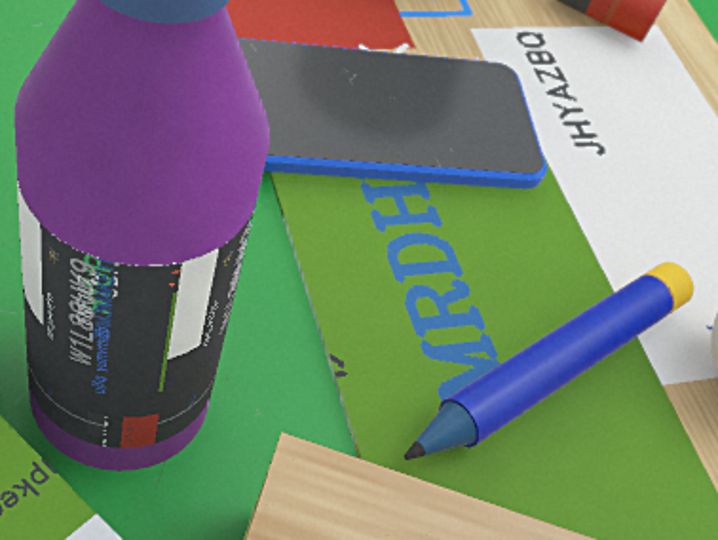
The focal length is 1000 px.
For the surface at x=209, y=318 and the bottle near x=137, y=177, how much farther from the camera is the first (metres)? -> 0.049 meters
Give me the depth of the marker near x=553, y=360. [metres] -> 0.338 meters
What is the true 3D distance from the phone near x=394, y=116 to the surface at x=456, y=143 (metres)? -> 0.027 meters
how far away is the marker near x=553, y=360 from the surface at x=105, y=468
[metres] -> 0.151 meters
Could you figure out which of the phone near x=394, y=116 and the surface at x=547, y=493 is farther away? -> the phone near x=394, y=116
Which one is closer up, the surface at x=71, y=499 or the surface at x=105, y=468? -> the surface at x=71, y=499
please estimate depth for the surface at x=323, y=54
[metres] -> 0.422 meters
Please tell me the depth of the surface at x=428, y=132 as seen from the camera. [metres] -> 0.407 meters
